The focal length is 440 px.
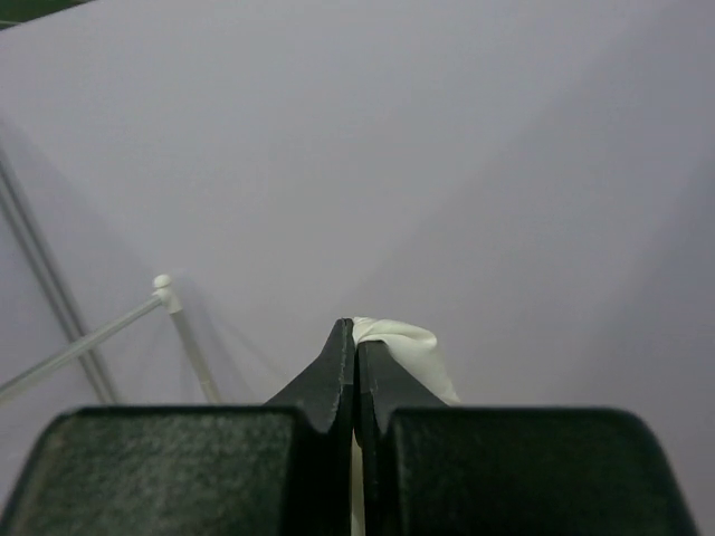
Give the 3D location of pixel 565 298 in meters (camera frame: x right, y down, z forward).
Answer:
(0.266, 0.034, 0.568)

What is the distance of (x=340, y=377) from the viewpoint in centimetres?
9.4

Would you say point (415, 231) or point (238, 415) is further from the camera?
point (415, 231)

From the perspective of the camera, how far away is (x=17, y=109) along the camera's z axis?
2.317ft

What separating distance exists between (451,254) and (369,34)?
28.9 cm

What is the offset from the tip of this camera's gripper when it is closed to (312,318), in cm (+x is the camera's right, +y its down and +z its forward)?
(-7.8, 5.5, 55.6)

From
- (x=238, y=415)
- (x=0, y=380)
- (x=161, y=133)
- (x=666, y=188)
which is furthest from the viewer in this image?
(x=0, y=380)

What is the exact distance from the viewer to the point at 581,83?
46.5 cm

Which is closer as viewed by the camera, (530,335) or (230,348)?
(530,335)

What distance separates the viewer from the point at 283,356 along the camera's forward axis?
760 millimetres

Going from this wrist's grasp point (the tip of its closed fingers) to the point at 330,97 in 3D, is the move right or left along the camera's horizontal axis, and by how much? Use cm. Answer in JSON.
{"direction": "left", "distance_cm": 3.8}

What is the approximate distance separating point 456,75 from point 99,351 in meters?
0.864

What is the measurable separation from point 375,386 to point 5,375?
950mm

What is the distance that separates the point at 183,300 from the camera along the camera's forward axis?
0.773m

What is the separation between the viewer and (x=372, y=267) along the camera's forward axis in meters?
0.633

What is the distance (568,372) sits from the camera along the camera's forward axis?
612 millimetres

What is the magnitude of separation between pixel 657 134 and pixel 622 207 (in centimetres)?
8.3

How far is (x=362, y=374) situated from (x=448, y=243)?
19.86 inches

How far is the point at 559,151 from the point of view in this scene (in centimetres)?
49.9

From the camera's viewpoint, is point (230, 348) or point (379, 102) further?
point (230, 348)

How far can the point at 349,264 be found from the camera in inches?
25.31

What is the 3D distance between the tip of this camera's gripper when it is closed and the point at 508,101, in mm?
438

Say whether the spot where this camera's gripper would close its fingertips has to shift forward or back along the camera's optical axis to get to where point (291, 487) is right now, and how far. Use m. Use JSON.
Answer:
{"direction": "back", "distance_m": 0.112}

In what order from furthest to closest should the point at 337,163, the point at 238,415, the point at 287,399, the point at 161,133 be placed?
the point at 161,133 > the point at 337,163 > the point at 287,399 > the point at 238,415

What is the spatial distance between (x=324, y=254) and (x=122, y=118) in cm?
37.0

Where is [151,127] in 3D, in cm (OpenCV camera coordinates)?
(-31.4, -21.6, 64.7)

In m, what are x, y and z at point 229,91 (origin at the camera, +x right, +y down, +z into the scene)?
(-0.178, -0.245, 0.587)
